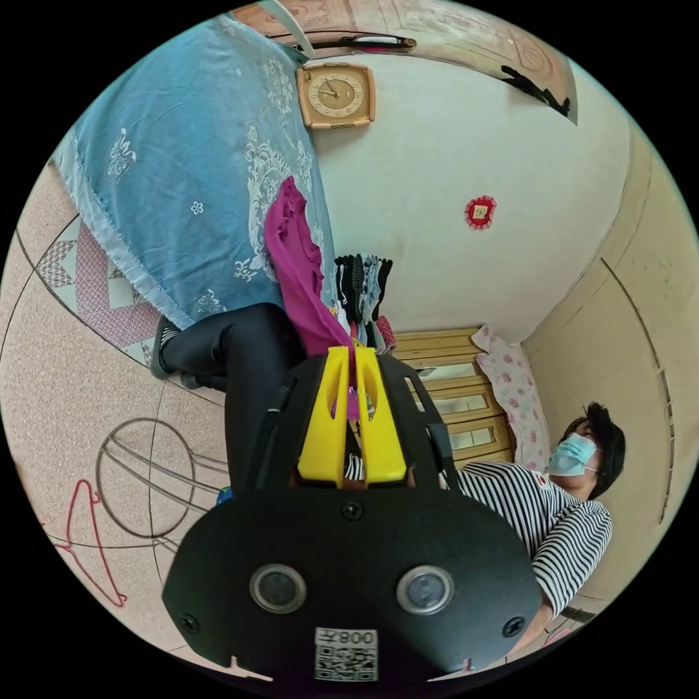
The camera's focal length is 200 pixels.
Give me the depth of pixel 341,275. 1.92 m.
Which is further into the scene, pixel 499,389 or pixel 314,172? Pixel 499,389.
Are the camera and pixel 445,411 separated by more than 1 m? Yes.
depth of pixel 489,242 1.85 m.
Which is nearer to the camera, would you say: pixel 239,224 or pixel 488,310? Pixel 239,224.
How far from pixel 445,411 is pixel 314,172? 3.19 m.
